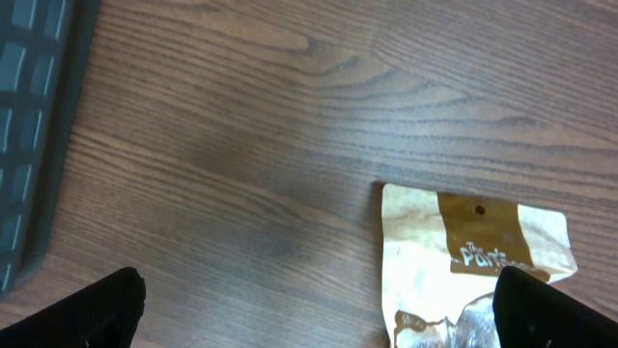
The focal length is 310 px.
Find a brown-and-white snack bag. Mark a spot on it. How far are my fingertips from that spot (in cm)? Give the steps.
Where the fingertips would meet: at (307, 286), depth ≈ 9.5 cm
Brown-and-white snack bag: at (458, 236), depth ≈ 24.1 cm
Forward = object depth - fingertip depth = 24.1 - 9.5 = 14.6 cm
Right of the fingertips ≈ 11.5 cm
Down from the fingertips ≈ 1.4 cm
Straight-line distance = sqrt(forward^2 + right^2 + down^2) = sqrt(14.6^2 + 11.5^2 + 1.4^2) = 18.6 cm
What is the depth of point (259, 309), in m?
0.27
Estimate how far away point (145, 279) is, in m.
0.27
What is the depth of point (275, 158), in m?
0.25
